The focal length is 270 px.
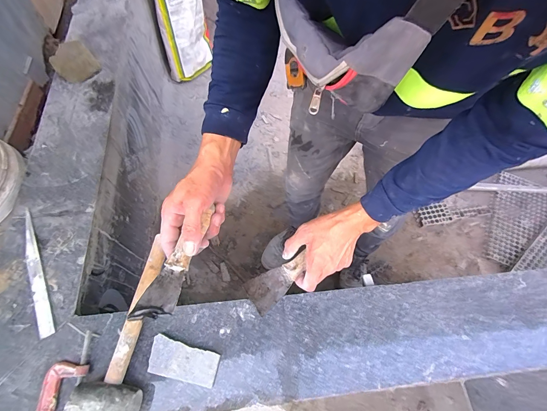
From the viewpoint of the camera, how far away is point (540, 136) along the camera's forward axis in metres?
0.278

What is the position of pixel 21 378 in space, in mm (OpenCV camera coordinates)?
(-439, 301, 459)

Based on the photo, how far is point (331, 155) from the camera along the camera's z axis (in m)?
0.696

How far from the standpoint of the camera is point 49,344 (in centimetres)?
48.5

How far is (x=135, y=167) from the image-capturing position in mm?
999

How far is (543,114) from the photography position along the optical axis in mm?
265

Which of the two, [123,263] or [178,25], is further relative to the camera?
[178,25]

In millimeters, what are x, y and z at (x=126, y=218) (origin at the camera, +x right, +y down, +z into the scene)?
(-481, 44, 883)

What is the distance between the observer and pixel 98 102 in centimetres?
76.4

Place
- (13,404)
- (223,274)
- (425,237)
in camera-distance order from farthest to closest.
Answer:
(425,237) > (223,274) > (13,404)

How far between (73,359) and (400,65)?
655mm

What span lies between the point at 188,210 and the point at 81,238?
0.402 metres

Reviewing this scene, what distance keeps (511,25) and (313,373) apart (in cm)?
53.0

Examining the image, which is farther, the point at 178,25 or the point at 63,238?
the point at 178,25

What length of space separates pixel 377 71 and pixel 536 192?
5.782 ft

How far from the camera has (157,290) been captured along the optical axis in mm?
335

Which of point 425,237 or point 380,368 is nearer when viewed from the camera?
point 380,368

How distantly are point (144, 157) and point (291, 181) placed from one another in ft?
2.216

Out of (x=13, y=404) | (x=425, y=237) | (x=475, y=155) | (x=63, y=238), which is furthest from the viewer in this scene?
(x=425, y=237)

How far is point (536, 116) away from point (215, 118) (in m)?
0.349

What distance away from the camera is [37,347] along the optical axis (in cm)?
48.1

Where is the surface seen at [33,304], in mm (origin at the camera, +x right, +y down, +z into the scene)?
(-463, 190, 512)

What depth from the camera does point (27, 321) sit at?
1.641ft
